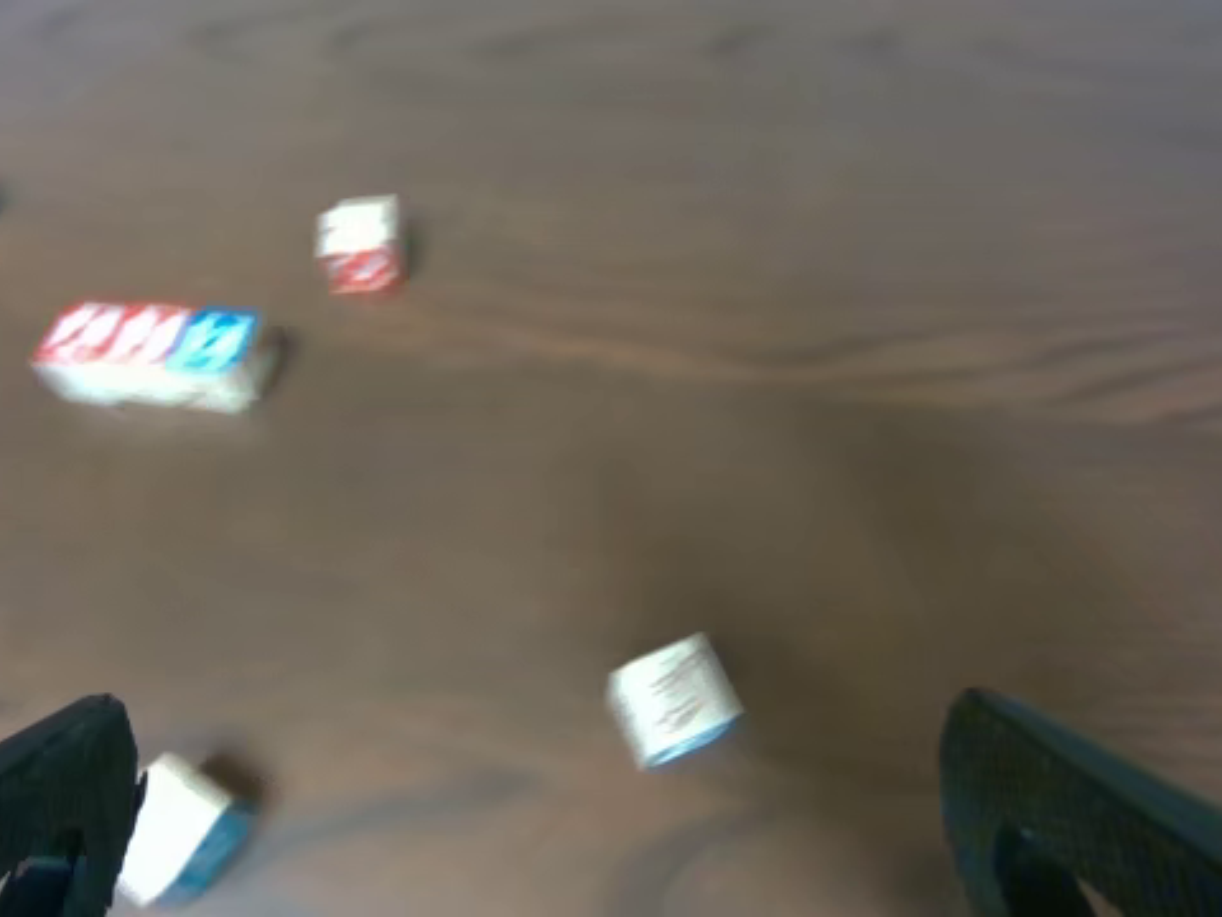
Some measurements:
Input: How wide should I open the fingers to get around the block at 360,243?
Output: 41 millimeters
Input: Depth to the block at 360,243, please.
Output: 390 millimeters
